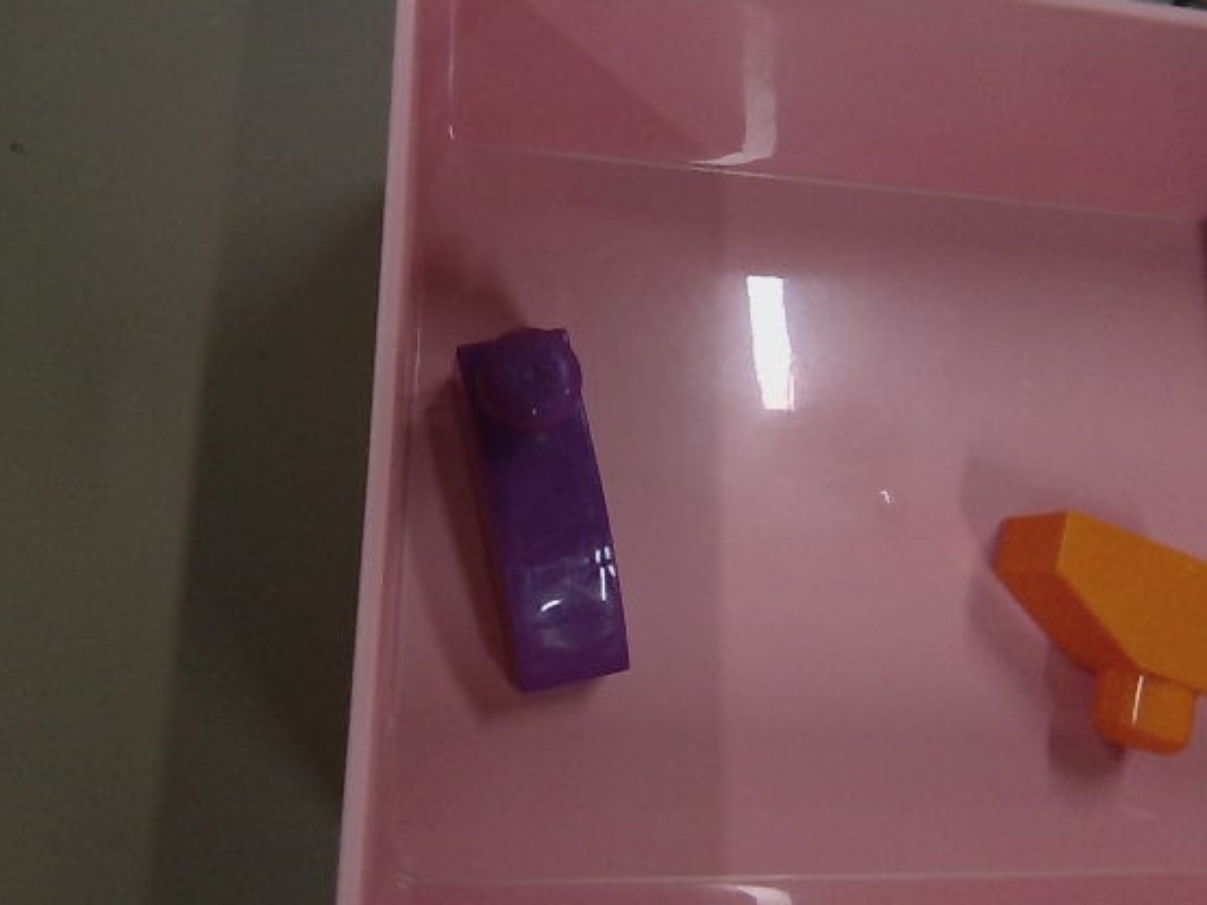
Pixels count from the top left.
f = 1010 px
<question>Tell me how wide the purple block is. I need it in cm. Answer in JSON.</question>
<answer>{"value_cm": 3.2}</answer>
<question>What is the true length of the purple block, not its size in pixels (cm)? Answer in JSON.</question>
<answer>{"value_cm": 9.6}</answer>
